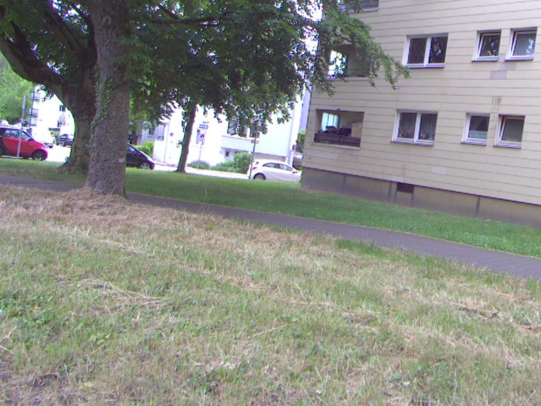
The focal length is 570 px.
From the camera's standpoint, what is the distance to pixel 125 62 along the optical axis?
9.78 metres

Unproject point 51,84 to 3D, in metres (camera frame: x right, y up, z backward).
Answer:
(-6.24, 3.34, -18.05)

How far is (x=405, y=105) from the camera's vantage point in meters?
20.1

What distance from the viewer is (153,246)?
6606mm

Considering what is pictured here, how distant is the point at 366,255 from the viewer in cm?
820

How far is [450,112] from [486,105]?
1420 mm

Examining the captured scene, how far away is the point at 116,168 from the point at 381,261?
5010 millimetres

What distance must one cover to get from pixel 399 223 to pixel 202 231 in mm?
6329

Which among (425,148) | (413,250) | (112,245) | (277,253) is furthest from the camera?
(425,148)

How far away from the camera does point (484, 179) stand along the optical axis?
17.3 meters

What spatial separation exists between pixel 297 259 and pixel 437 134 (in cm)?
1337

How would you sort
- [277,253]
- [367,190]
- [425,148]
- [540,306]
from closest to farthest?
[540,306], [277,253], [425,148], [367,190]

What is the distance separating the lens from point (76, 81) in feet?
66.2

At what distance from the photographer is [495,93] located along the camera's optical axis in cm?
1714

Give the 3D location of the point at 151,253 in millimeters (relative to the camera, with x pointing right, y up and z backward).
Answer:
(-1212, -503, -6369)

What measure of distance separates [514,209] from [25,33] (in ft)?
55.2

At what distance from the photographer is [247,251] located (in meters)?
6.93

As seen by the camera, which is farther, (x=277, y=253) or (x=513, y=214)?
(x=513, y=214)

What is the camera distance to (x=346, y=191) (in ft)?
73.2

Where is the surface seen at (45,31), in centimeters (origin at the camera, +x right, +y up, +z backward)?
(-708, 535, -1993)

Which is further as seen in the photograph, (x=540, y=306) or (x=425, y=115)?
(x=425, y=115)

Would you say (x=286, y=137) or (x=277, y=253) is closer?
(x=277, y=253)

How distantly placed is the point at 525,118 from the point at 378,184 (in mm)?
6146
